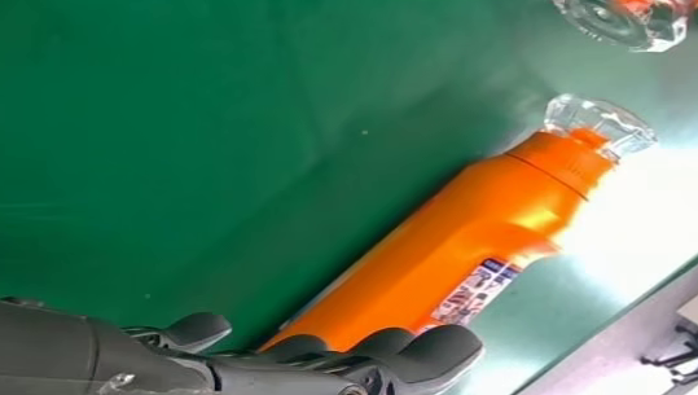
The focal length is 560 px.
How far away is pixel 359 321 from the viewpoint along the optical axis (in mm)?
220

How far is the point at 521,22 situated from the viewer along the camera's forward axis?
0.763ft

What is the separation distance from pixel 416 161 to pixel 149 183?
113 mm

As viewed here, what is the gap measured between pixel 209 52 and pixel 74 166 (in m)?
0.052

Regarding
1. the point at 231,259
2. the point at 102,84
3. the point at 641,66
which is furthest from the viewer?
the point at 641,66

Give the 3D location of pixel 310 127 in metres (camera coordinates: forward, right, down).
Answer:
(0.198, -0.014, -0.025)

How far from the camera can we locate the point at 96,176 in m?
0.161

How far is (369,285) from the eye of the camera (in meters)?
0.223

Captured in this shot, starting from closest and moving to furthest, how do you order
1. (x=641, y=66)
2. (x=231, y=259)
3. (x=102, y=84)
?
(x=102, y=84) < (x=231, y=259) < (x=641, y=66)

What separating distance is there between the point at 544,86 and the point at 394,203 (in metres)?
0.089

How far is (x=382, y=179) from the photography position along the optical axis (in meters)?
0.232

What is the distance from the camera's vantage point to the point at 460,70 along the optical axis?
22.7cm

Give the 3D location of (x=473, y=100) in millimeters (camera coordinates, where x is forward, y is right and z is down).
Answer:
(240, 51, -40)

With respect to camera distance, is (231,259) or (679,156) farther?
(679,156)

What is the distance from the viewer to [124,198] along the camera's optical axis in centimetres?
17.1

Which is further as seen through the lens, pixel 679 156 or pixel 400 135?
pixel 679 156

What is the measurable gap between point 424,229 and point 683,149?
24.1 centimetres

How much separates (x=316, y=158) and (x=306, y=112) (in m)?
0.020

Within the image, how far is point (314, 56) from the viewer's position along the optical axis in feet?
0.605

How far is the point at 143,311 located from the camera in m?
0.197

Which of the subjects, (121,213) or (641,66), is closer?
(121,213)

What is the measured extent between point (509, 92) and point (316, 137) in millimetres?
98

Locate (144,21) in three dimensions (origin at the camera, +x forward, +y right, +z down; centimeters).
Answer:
(14.8, -5.5, -4.8)
